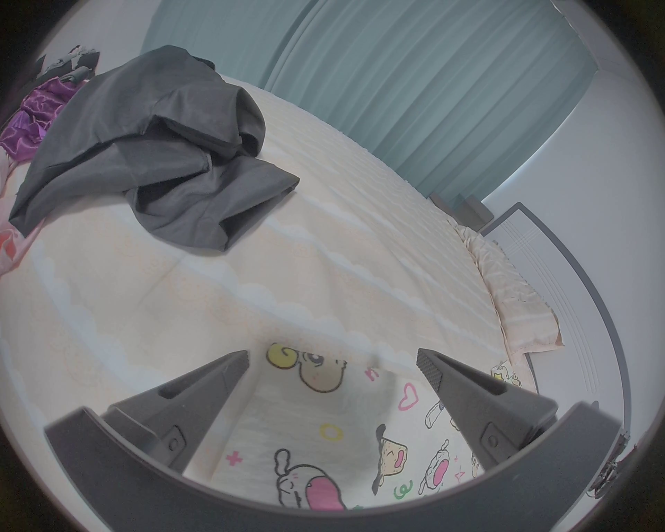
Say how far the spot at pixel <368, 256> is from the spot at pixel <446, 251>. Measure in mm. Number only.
384
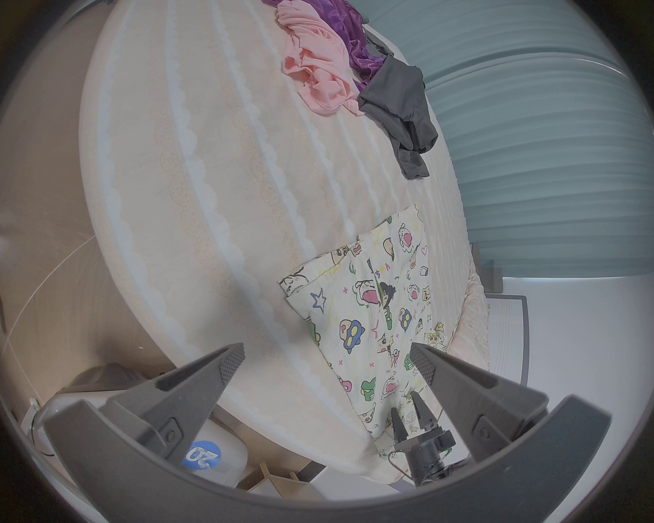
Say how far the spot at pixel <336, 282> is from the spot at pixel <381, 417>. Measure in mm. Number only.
326
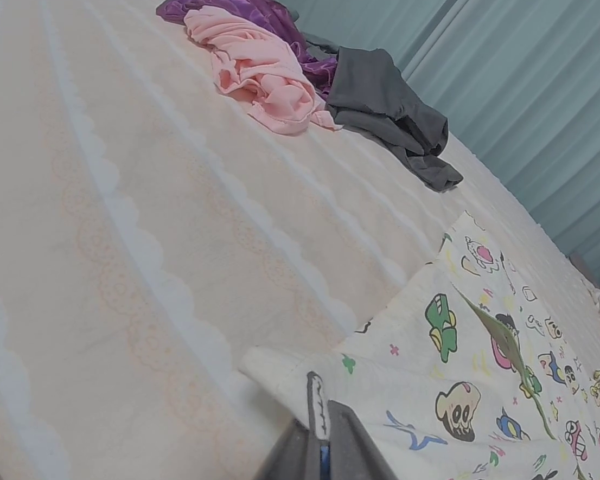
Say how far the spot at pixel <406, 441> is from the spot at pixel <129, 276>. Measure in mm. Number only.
147
